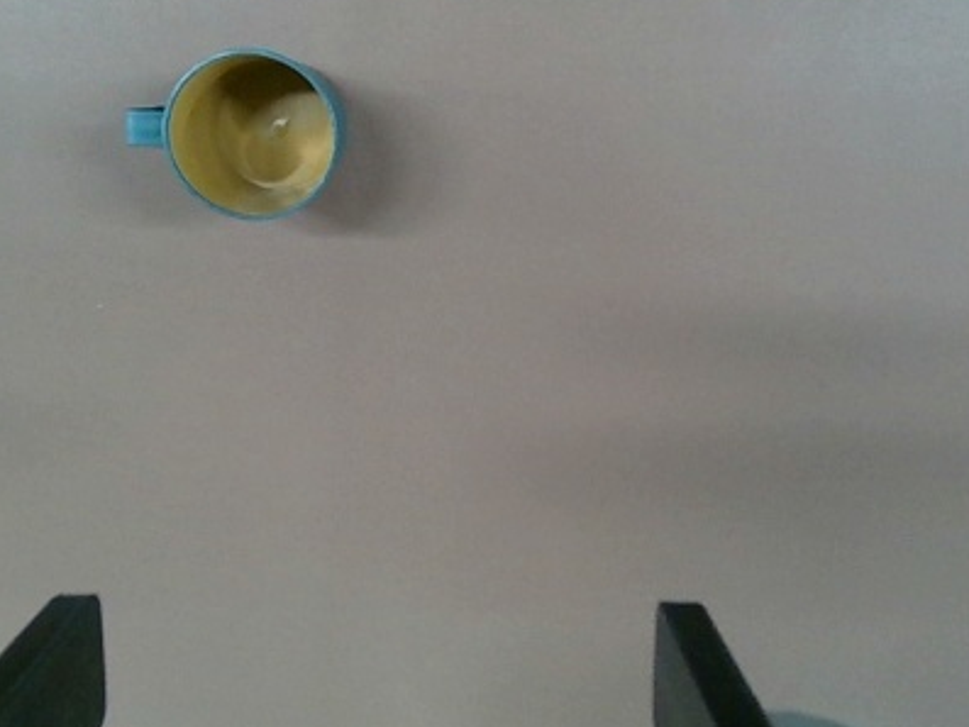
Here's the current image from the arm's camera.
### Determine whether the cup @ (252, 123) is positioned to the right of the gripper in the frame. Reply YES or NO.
NO.

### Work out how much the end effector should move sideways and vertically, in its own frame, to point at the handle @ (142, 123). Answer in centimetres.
It's 13.6 centimetres to the left and 10.1 centimetres up.

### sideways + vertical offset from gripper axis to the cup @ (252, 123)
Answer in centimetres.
To center the cup @ (252, 123) on the tool axis, the gripper moves 9.9 centimetres to the left and 10.5 centimetres up.

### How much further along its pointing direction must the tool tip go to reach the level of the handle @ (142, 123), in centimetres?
Approximately 31.1 centimetres.

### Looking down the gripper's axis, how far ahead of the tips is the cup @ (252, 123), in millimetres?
Still 396 millimetres.

